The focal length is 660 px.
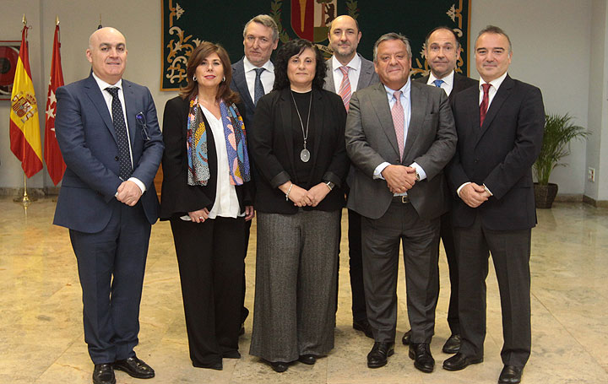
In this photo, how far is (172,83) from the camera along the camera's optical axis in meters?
9.38

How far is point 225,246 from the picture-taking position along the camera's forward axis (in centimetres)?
347

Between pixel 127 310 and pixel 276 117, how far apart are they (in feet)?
4.04

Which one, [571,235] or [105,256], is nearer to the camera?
[105,256]

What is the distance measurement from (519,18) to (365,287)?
6787mm

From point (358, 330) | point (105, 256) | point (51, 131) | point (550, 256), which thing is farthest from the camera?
point (51, 131)

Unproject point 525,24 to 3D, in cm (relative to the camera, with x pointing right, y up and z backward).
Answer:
(306, 232, -910)

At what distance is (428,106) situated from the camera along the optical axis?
3.37m

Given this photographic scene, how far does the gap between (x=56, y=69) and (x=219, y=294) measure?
6648 millimetres

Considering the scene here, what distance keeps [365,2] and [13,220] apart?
5.33 meters

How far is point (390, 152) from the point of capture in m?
3.36

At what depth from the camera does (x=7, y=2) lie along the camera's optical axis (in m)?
9.39

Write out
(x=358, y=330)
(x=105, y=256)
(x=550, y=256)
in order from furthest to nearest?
(x=550, y=256) > (x=358, y=330) > (x=105, y=256)

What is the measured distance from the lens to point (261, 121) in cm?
338

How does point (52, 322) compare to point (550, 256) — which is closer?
point (52, 322)

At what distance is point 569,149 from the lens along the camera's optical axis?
920 centimetres

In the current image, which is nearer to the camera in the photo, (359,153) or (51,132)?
(359,153)

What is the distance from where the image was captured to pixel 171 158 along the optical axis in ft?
10.9

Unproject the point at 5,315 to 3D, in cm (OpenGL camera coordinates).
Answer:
(-191, -79, -423)

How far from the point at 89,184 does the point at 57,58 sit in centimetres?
667

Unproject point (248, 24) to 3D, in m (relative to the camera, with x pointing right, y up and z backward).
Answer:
(-0.33, 1.00, -3.91)

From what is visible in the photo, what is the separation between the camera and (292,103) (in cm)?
342

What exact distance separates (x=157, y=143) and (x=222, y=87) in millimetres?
451
